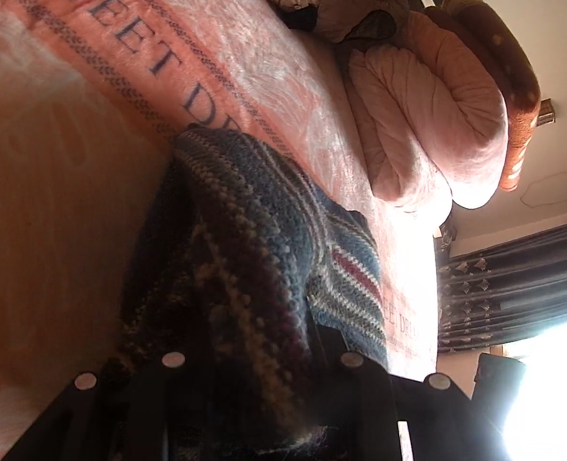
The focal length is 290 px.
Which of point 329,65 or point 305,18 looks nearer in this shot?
point 305,18

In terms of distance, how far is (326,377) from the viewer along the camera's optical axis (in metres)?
0.078

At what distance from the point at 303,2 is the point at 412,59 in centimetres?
28.8

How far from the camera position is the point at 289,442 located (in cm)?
6.9

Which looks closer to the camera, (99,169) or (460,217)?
(99,169)

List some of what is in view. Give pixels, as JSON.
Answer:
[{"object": "dark curtain", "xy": [547, 274]}, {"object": "sweater", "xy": [261, 227]}]

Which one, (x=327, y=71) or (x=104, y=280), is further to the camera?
(x=327, y=71)

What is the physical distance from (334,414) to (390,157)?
1.859 feet

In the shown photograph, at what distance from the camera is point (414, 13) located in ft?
1.726

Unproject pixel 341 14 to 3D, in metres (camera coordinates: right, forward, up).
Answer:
(0.118, 0.438, 0.408)

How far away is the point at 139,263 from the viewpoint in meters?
0.153

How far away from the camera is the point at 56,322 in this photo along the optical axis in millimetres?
113

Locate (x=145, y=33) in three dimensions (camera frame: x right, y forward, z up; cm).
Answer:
(-11.5, 18.9, 17.0)

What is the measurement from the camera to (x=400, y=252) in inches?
26.82

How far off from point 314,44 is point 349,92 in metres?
0.142

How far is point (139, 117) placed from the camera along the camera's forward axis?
18.1 centimetres

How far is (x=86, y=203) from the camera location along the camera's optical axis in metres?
0.141
